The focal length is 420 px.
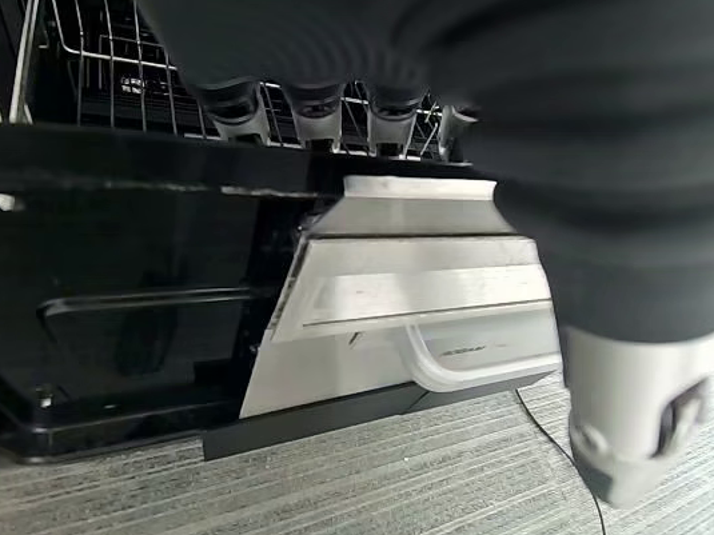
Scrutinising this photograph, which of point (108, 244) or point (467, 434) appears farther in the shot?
point (467, 434)

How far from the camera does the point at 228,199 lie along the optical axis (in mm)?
105

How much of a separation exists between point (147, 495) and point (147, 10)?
66.3cm

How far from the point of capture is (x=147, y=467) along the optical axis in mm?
588

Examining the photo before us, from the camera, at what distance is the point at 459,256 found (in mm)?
153

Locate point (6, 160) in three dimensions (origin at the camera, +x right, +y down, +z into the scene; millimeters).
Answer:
(-70, -21, 89)

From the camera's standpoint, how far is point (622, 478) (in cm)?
8.9

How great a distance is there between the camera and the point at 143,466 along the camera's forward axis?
587 mm

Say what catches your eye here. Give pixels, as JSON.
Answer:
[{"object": "lowered door", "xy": [110, 303]}]

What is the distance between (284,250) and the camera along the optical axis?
5.08 inches

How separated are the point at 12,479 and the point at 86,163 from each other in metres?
0.652

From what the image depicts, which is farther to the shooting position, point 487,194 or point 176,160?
point 487,194

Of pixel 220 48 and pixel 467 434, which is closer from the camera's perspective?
pixel 220 48

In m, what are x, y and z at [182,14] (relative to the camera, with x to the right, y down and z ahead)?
(-0.027, -0.039, 0.069)

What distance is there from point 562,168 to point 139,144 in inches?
3.34

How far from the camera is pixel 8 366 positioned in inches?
5.85

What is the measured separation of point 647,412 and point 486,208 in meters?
0.078

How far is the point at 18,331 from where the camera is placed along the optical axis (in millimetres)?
134
